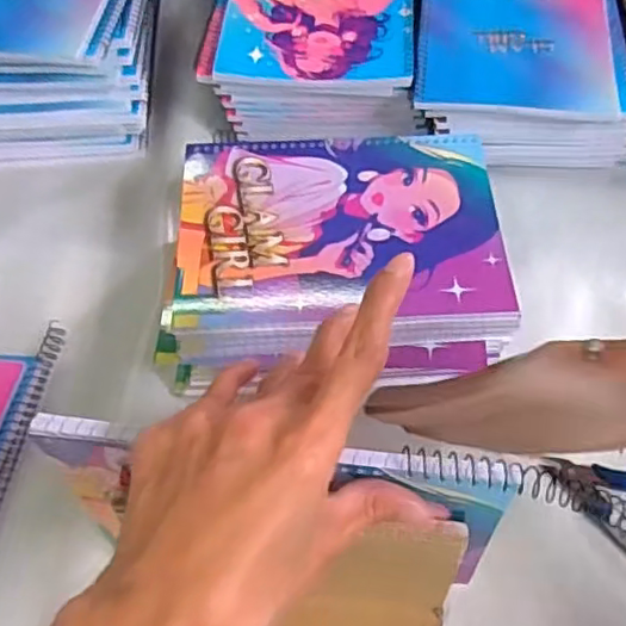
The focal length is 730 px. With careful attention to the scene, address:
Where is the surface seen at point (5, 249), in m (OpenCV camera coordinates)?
(-0.229, -0.047, 0.556)

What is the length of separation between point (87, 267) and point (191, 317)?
174 millimetres

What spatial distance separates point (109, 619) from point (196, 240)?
0.258 m

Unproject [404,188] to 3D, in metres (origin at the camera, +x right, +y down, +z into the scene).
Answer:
(0.059, -0.079, 0.462)

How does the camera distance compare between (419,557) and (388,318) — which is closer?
(388,318)

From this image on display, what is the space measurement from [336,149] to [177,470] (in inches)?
11.59

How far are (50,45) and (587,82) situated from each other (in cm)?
38.9

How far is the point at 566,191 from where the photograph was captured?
56.2 centimetres

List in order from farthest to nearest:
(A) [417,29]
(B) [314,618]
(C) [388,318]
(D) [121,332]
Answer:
(A) [417,29], (D) [121,332], (B) [314,618], (C) [388,318]

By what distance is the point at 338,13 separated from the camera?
582 millimetres

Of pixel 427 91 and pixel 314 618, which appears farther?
pixel 427 91

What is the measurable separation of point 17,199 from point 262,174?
22.7cm

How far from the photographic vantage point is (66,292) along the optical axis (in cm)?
53.4

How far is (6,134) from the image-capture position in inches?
23.16

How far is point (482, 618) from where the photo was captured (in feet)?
1.289

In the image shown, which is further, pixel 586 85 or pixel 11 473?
pixel 586 85

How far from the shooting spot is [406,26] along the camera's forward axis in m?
0.567

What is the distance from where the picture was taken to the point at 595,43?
552mm

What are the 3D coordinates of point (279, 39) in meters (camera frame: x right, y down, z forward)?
(-0.025, -0.210, 0.564)

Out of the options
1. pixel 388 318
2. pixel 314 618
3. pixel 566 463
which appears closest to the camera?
pixel 388 318

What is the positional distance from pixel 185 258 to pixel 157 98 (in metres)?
0.260

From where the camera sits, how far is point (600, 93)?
20.37 inches

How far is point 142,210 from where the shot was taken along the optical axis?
575 millimetres
